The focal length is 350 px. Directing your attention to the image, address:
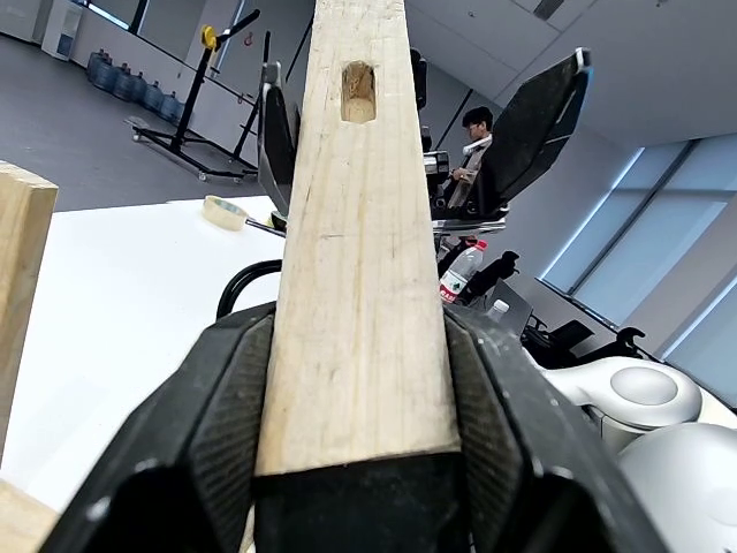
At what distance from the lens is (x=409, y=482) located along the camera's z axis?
68mm

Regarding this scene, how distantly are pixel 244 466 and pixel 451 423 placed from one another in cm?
4.1

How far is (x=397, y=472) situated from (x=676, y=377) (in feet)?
1.126

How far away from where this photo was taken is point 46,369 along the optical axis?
0.356m

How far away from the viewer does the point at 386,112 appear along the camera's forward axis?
4.61 inches

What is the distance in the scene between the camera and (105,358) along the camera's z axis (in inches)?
16.02

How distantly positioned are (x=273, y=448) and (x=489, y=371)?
0.044 m

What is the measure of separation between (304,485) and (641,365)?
0.358 meters

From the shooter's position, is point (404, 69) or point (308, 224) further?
point (404, 69)

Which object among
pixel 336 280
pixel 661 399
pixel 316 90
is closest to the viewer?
pixel 336 280

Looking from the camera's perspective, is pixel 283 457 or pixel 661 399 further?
pixel 661 399

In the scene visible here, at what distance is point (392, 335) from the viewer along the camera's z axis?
8.0 cm

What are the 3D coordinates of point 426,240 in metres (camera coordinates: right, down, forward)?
(0.016, -0.015, 0.094)

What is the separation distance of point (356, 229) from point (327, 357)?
0.037 meters

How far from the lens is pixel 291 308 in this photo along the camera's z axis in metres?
0.084

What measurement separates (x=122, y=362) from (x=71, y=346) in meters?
0.054

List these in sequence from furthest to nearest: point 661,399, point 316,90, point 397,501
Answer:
point 661,399
point 316,90
point 397,501

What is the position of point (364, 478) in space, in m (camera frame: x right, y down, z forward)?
(-0.001, 0.036, 0.068)

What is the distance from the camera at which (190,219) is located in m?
0.860

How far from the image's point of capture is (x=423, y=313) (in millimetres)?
82

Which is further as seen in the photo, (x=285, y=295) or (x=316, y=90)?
(x=316, y=90)

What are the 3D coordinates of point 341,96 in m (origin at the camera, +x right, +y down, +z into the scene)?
(-0.009, -0.069, 0.121)

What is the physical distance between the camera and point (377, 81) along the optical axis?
0.124m
